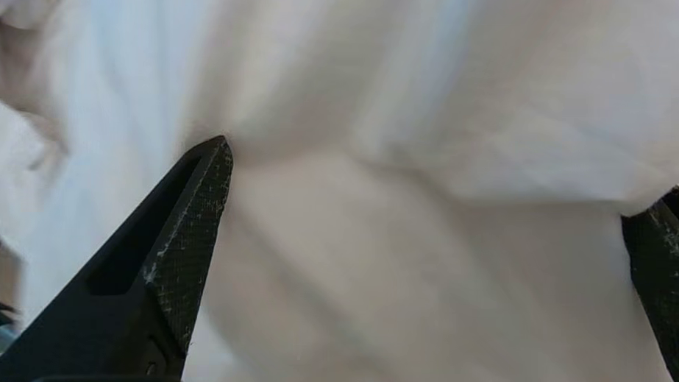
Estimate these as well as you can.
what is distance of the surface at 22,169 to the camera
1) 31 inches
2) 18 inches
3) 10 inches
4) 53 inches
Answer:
2)
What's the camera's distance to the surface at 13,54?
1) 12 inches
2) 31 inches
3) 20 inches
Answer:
3)
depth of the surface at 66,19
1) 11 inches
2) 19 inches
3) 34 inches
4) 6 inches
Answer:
2)
